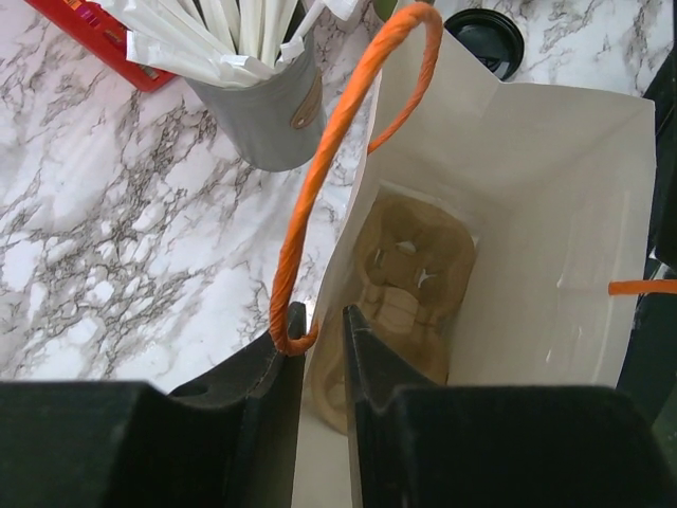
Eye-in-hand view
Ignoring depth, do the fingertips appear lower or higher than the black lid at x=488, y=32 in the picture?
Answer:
In the picture, the fingertips appear lower than the black lid at x=488, y=32.
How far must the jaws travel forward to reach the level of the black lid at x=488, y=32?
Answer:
About 393 mm, forward only.
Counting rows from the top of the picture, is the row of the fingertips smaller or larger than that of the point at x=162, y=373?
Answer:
The row number is smaller for the fingertips.
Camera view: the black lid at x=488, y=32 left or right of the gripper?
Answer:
Looks like right.
